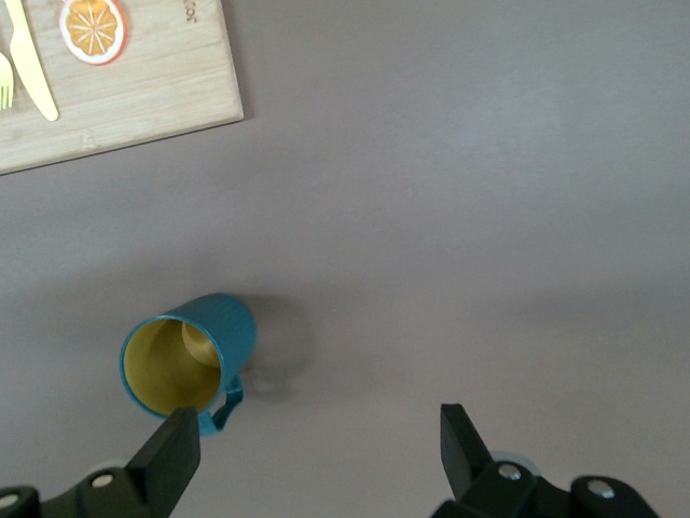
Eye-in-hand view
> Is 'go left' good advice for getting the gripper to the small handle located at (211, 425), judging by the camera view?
yes
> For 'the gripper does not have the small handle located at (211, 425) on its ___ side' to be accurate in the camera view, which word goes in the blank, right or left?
right
